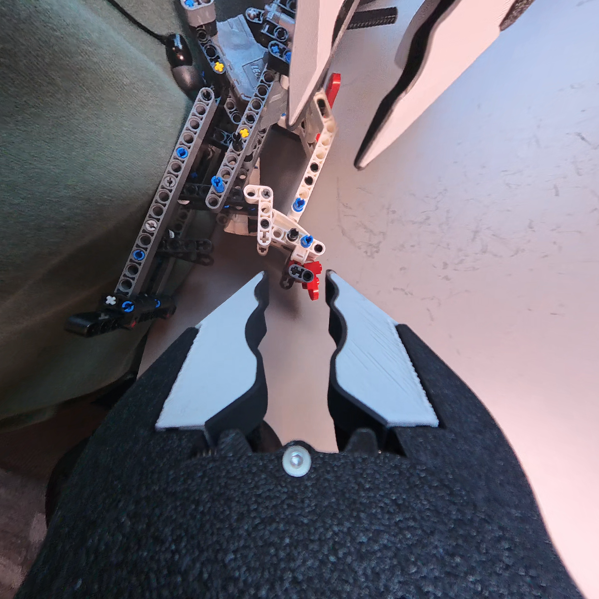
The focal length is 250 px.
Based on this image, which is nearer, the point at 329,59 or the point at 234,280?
the point at 329,59

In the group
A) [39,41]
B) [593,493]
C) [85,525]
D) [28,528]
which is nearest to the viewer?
[85,525]

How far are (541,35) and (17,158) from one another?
12.12 inches

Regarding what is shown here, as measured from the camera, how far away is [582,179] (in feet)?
0.536

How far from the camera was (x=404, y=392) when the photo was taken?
7.0 centimetres

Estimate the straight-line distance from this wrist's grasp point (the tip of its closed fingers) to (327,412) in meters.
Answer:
0.100

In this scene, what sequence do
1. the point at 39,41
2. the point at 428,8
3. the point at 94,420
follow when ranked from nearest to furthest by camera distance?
the point at 39,41 < the point at 428,8 < the point at 94,420

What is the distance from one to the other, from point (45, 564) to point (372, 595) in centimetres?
5.3

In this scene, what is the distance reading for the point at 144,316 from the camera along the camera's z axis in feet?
0.452

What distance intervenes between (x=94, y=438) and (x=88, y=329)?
7.2 centimetres

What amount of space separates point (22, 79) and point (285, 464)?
150 millimetres

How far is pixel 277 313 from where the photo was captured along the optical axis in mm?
186

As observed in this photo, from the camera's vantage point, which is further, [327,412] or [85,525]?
[327,412]

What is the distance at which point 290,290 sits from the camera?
0.609 feet

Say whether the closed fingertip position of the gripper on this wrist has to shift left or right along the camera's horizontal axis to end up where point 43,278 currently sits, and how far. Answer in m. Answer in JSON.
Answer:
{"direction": "left", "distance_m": 0.119}

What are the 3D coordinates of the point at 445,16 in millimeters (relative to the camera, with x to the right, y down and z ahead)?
(52, -100, 89)

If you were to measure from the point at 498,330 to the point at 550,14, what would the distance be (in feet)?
0.714

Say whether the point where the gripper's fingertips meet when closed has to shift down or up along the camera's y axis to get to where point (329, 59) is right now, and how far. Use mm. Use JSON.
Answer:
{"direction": "up", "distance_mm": 82}

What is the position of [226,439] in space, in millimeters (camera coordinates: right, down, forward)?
(-17, 33, 58)

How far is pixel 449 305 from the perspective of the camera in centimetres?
17.1

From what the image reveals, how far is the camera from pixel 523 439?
0.160 meters

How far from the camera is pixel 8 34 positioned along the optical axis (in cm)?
8.3

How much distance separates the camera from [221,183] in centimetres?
12.7

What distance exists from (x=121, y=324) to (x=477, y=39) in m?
0.193

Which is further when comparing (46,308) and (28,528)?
(28,528)

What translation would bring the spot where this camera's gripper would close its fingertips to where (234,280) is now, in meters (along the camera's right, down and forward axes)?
(-0.050, 0.000, 0.039)

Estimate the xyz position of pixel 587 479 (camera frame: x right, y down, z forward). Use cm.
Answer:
(17.7, 11.0, 15.4)
